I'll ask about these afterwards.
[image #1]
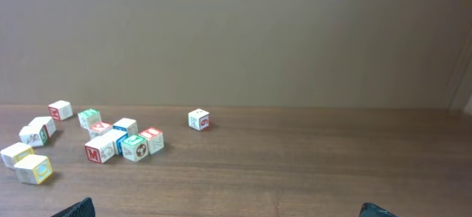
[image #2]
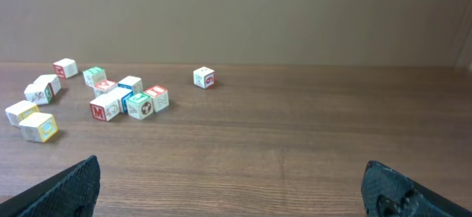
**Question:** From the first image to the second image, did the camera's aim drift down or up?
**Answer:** Down

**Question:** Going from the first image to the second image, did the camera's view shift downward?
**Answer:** Yes

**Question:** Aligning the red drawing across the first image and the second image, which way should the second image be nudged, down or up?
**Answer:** Down

